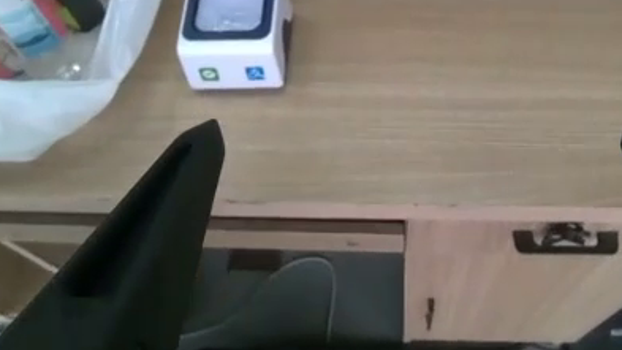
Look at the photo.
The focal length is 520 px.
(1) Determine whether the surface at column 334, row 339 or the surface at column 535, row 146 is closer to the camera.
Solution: The surface at column 535, row 146
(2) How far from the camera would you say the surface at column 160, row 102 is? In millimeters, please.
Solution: Roughly 544 mm
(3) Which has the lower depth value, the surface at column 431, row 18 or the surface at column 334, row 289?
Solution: The surface at column 431, row 18
